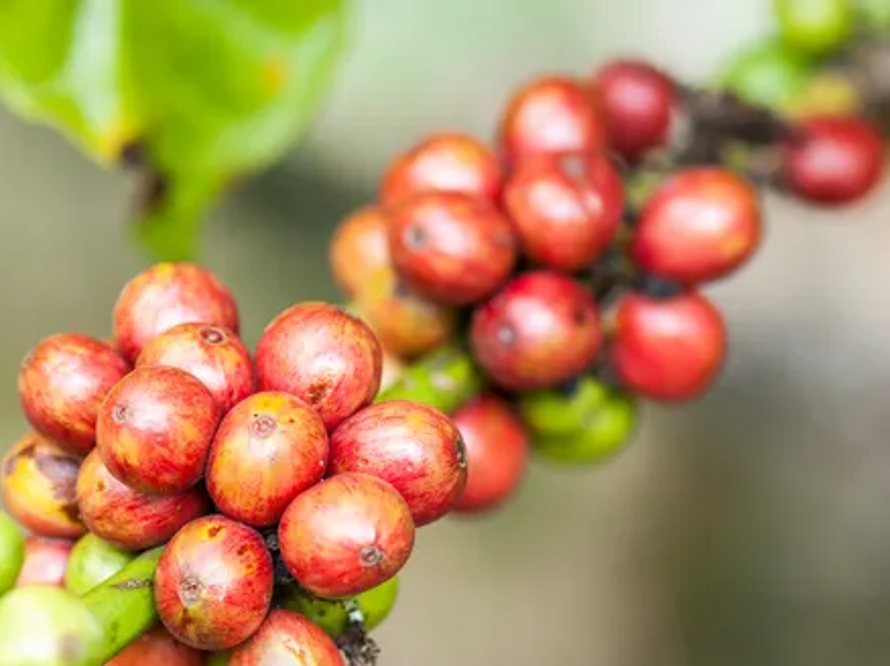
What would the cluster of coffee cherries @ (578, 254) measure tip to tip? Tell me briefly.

Looks like 0.065 m.

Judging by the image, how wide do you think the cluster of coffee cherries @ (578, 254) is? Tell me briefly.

Around 0.041 m, I'd say.

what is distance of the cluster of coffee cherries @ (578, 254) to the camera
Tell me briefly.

The depth is 0.234 m.

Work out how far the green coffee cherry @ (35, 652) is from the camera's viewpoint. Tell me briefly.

0.173 m, roughly.

